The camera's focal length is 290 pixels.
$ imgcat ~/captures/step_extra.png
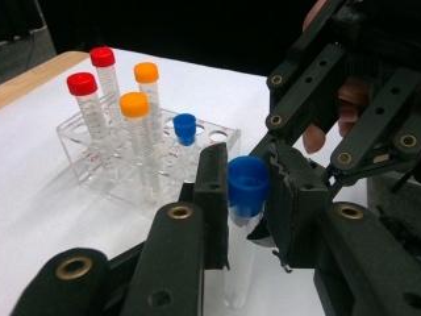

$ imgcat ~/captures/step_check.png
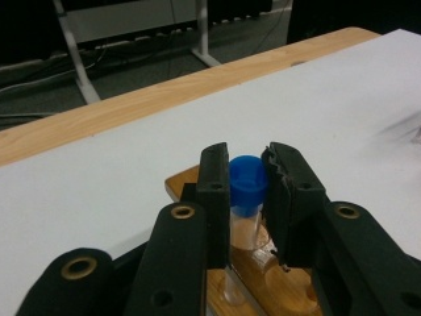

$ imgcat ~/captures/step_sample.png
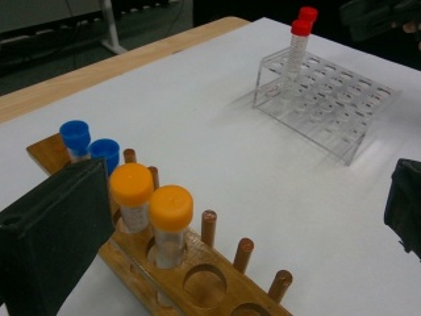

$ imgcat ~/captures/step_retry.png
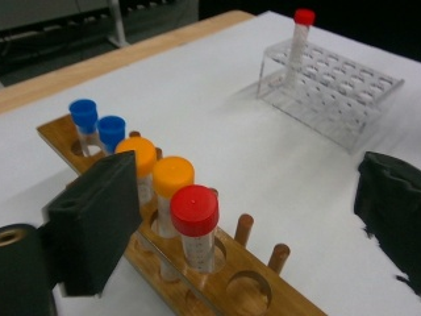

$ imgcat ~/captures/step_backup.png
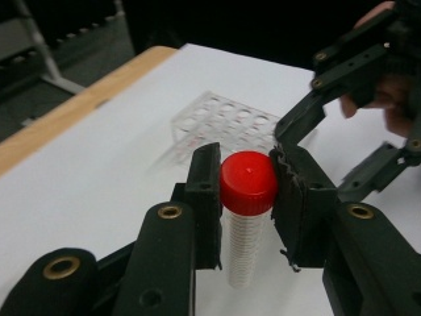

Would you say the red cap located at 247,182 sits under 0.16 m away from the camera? Yep.
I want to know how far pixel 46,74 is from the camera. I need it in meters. 1.794 m.
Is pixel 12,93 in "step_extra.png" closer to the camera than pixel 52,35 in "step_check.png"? Yep.
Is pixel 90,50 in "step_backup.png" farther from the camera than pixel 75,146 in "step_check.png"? Yep.
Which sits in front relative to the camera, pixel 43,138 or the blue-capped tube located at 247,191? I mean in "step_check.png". The blue-capped tube located at 247,191.
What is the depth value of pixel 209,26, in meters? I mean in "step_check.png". 2.272 m.
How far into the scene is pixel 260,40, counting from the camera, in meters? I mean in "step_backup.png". 1.042 m.
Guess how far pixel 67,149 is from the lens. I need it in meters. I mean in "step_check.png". 0.296 m.
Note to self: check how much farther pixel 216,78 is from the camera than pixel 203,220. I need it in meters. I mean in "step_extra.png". 0.423 m.
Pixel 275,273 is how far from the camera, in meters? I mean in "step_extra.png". 0.240 m.
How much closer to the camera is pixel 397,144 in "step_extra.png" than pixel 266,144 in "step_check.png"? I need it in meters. 0.197 m.
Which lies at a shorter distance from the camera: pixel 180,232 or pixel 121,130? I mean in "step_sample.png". Pixel 180,232.
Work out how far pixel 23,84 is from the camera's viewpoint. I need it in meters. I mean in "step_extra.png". 0.509 m.
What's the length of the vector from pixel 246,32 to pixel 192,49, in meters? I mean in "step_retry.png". 0.139 m.
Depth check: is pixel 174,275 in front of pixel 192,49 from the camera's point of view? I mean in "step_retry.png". Yep.
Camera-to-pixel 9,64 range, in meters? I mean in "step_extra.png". 1.865 m.
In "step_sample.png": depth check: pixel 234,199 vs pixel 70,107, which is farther Pixel 70,107.
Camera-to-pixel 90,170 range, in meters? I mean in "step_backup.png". 0.396 m.
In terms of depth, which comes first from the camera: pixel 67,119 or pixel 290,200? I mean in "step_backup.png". Pixel 290,200.
